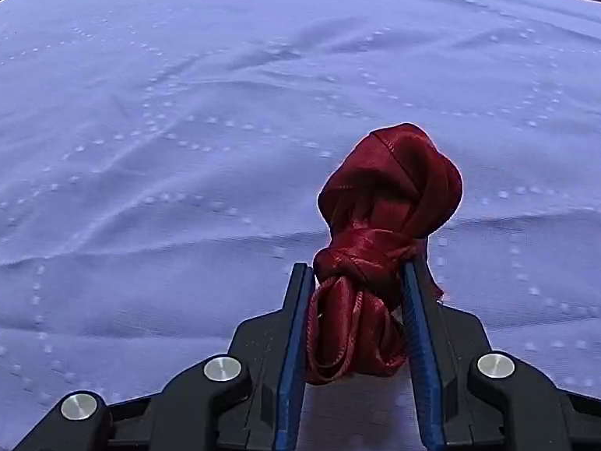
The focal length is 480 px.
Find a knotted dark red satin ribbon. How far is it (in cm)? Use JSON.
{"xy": [395, 188], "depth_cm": 12.2}
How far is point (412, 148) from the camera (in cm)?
12.3
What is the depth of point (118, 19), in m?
0.294
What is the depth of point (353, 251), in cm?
11.4
